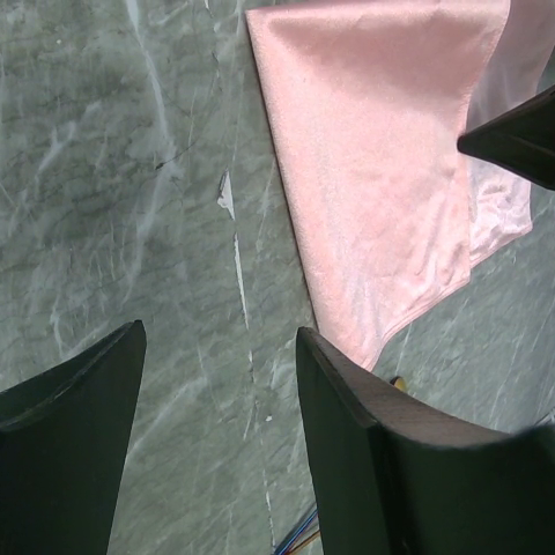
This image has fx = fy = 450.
Could you tell me how far to the left or right the pink napkin at (375, 83) is from the fingers?
a. left 9.1 cm
b. right 9.1 cm
b.
How far is the pink napkin at (375, 83) beyond where the jaws currently end, along the gripper axis?
a. 13.6 cm
b. 19.9 cm
c. 6.3 cm
d. 9.3 cm
b.
